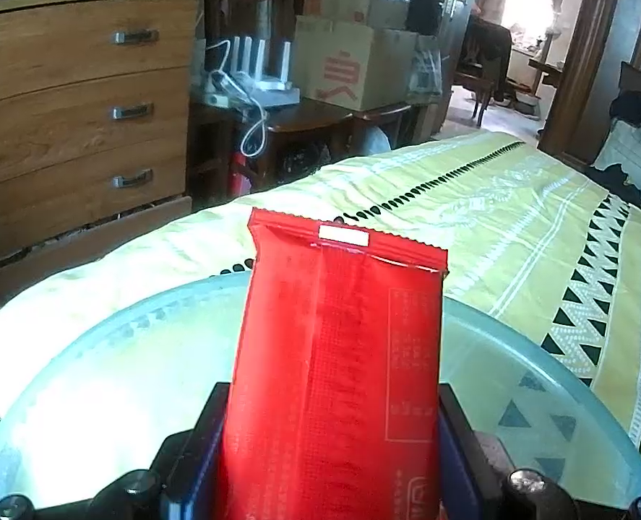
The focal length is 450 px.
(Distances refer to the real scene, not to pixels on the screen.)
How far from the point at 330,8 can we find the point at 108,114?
3.158 feet

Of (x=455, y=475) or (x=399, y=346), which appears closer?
(x=455, y=475)

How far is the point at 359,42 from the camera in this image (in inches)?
55.15

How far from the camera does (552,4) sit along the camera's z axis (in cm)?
363.0

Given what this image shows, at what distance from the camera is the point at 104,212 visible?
989 mm

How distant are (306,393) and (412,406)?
0.024 m

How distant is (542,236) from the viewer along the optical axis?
0.696 metres

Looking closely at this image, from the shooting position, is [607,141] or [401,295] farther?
[607,141]

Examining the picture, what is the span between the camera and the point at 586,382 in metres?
0.425

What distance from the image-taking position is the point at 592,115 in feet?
5.550

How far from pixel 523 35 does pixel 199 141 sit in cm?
411.8

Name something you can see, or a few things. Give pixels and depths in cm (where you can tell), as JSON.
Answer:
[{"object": "yellow patterned cover", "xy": [512, 235], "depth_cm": 66.6}, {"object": "clear glass bowl", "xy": [79, 380]}, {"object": "red snack packet", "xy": [332, 409], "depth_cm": 9.2}, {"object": "wooden dresser", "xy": [36, 120], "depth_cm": 74.3}]

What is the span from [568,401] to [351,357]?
20.1 cm

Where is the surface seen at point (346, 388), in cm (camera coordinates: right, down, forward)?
(0.6, 2.9, 9.6)

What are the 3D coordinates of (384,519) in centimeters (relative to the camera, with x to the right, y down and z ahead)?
(1.3, 5.3, 7.9)

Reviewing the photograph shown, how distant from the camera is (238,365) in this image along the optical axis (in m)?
0.097

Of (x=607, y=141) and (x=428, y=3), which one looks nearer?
(x=607, y=141)

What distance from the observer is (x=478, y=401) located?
25.8 cm
